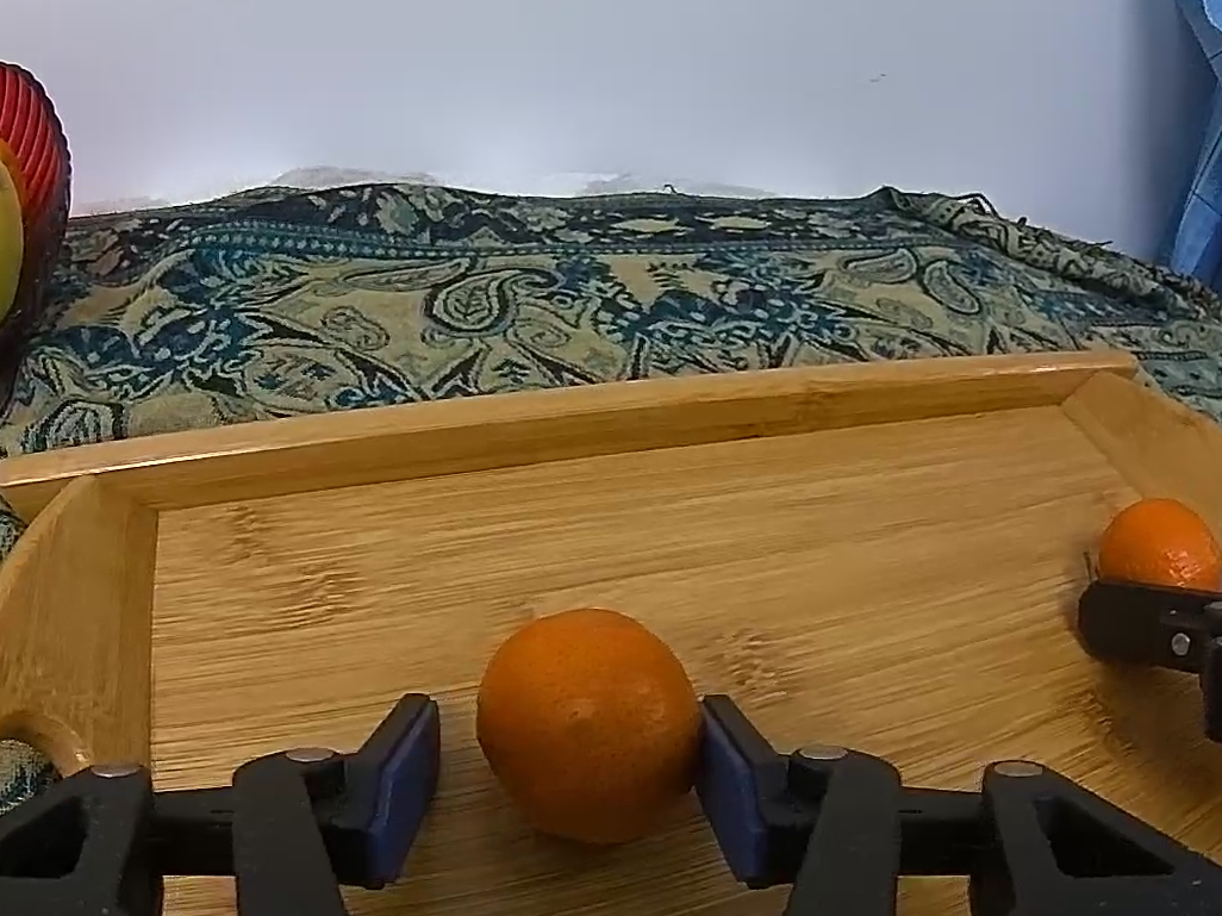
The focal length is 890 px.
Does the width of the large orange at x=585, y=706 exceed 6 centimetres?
no
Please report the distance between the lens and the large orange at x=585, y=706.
about 13.5 centimetres
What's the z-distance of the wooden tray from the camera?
about 23.0 centimetres
